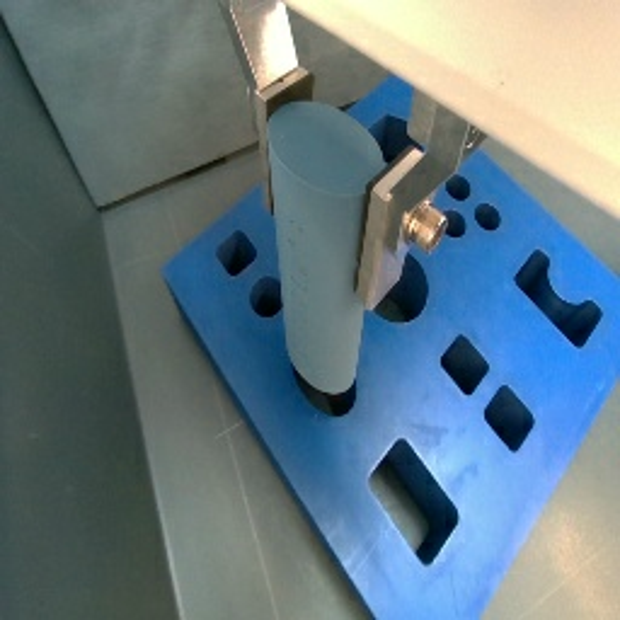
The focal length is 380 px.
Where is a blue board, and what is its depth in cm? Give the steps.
Location: (471, 410)
Endpoints: (274, 463), (593, 256)
Apparent size = √((593 − 274)² + (463 − 256)²) = 380 px
Physical size ≈ 23.8 cm
Distance from the camera = focal length × physical size ÷ apparent size = 380 × 23.8 ÷ 380 = 23.8 cm
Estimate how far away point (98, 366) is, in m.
0.243
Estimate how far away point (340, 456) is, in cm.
20.7
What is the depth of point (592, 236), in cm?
32.5
